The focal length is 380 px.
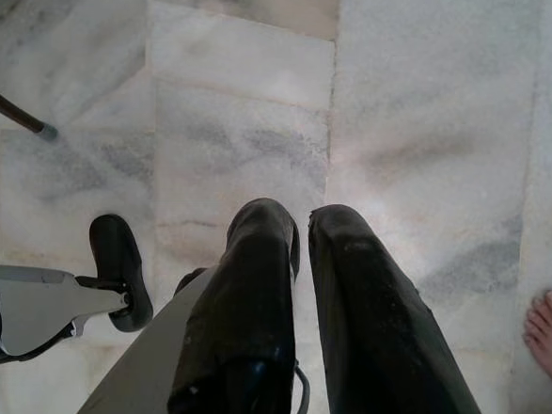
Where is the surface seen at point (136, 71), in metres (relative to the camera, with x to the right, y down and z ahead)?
(-0.232, -0.225, 0.620)

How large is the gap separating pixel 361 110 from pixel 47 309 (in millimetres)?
513

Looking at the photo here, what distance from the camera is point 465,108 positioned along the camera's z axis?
2.028 feet

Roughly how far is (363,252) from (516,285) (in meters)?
0.697

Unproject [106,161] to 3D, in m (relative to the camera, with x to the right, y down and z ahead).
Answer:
(-0.285, -0.077, 0.631)

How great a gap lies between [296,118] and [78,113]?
0.366 meters

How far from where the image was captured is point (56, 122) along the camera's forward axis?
24.75 inches

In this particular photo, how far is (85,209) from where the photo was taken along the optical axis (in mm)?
638

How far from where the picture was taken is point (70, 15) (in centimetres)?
61.7

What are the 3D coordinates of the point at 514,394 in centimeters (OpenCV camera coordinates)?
(40.3, 31.6, 64.7)

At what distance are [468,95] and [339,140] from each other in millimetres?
225

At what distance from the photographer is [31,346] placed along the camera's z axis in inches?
14.17

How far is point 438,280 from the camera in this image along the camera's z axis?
637 millimetres

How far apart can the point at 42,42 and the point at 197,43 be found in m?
0.262

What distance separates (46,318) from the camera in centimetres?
38.0

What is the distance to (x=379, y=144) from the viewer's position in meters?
0.622

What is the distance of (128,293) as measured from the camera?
55.3 centimetres

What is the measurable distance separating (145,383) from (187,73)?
58.1 centimetres
